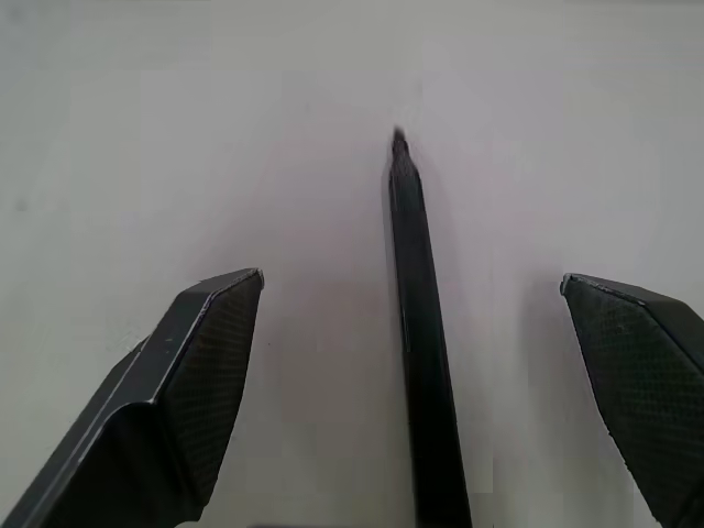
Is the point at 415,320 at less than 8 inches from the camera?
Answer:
Yes.
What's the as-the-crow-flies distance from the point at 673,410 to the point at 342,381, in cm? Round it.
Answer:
It comes to 6 centimetres.
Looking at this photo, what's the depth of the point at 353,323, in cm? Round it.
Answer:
It's roughly 11 centimetres from the lens.
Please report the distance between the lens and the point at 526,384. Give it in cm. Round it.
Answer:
Maybe 10 centimetres.
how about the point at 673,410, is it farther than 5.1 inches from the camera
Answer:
No.
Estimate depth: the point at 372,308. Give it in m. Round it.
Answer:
Estimated at 0.11 metres.
